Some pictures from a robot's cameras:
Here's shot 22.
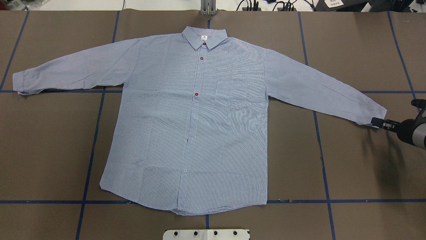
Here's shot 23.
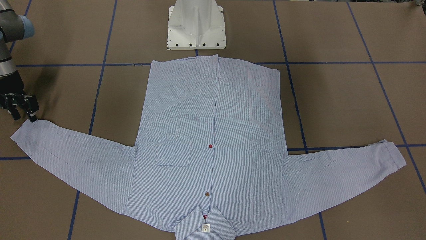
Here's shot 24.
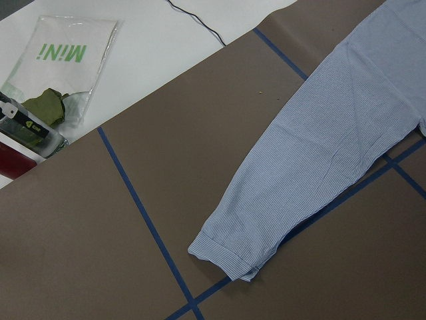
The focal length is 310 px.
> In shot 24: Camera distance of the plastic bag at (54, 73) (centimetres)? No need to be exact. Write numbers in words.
Eighty-eight centimetres
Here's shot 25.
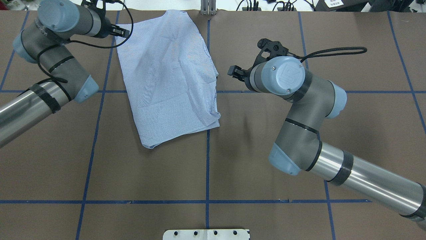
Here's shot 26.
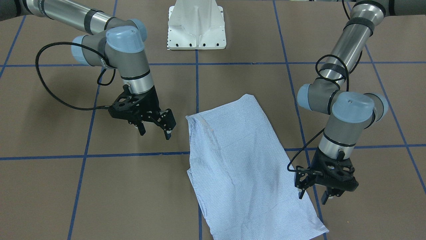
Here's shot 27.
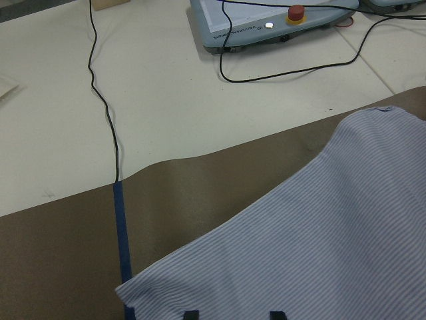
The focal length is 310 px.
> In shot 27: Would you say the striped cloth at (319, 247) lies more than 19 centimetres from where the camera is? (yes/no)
Yes
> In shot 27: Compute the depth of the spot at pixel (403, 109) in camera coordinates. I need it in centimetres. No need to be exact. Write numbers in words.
Thirty-two centimetres
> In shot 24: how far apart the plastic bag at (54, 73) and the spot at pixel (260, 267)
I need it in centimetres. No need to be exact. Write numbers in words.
Seventy-eight centimetres
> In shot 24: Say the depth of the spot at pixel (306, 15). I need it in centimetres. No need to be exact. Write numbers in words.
Sixty-seven centimetres
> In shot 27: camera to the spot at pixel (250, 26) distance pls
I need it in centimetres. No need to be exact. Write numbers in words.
Fifty-seven centimetres
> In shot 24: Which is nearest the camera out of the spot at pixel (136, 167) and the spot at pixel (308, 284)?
The spot at pixel (308, 284)
